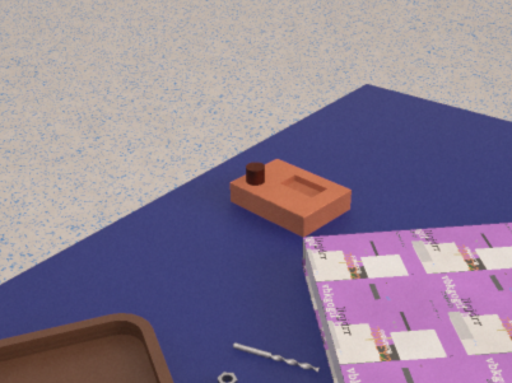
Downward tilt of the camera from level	30°
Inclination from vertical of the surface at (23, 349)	2°
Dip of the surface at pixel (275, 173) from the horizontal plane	0°
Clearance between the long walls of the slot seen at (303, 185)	18 mm
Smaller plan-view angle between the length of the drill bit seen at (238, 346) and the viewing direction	67°
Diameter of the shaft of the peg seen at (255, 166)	15 mm
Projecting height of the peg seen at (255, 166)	13 mm
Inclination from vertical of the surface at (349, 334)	90°
